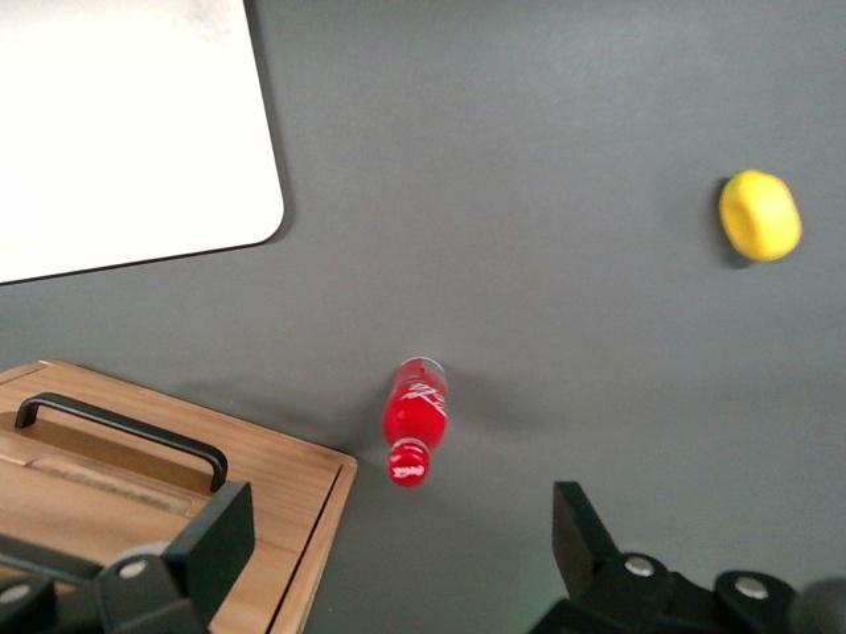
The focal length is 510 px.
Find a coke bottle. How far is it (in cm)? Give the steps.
Position in the image: (415, 412)
Opposite edges: (384, 422), (446, 422)
Span in pixels = 446 - 384 = 62 px
Physical span ~ 4.9 cm
Depth = focal length * physical span / span in pixels = 510 * 4.9 / 62 = 40.3 cm
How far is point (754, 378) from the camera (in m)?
0.518
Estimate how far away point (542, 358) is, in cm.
51.5
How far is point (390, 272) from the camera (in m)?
0.499
